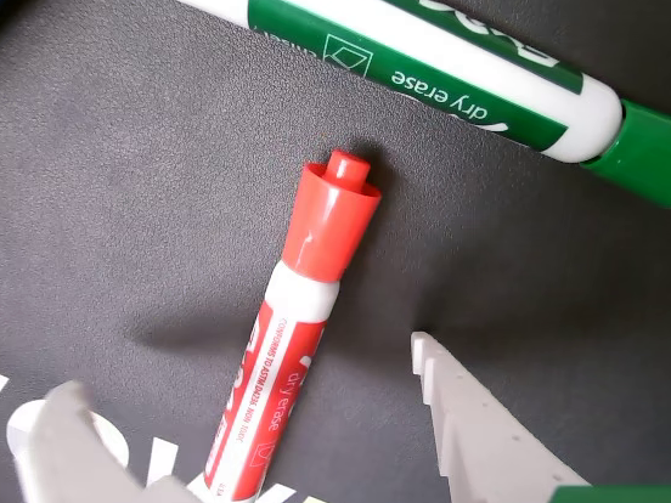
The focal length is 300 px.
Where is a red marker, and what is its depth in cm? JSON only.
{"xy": [334, 204], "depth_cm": 6.6}
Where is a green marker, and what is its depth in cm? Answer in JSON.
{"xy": [373, 26], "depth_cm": 5.9}
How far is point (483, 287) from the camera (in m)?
0.090
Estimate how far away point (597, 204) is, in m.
0.081
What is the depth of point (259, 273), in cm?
8.7
